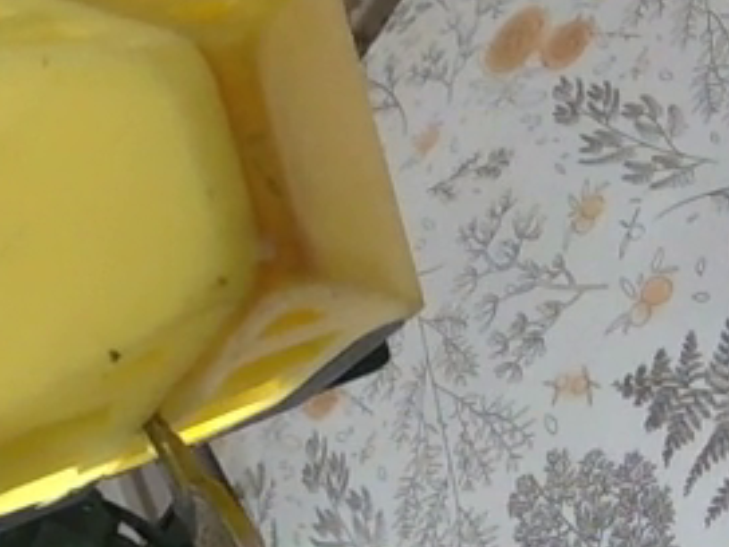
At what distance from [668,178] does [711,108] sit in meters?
0.031

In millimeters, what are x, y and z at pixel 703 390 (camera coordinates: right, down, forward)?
(107, 37, 363)

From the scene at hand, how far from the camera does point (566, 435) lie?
1.304 feet

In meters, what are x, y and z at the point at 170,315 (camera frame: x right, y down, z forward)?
(-0.011, 0.002, 0.061)

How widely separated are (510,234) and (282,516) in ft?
0.557

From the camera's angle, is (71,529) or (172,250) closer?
(172,250)

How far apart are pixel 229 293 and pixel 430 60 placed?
0.558 m

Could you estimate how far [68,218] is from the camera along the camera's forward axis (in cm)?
6.0

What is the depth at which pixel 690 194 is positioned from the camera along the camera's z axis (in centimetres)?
40.8

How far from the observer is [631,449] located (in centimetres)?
37.4

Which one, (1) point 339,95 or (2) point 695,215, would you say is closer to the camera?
(1) point 339,95

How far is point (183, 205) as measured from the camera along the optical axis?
0.196 feet

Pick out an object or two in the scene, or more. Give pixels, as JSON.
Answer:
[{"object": "thin metal key", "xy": [229, 545]}]

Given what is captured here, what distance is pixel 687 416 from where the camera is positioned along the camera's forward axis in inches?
14.30

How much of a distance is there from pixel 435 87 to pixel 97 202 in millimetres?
537

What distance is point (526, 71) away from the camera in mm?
526

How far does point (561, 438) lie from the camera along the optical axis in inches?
15.65

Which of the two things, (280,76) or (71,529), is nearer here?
(280,76)
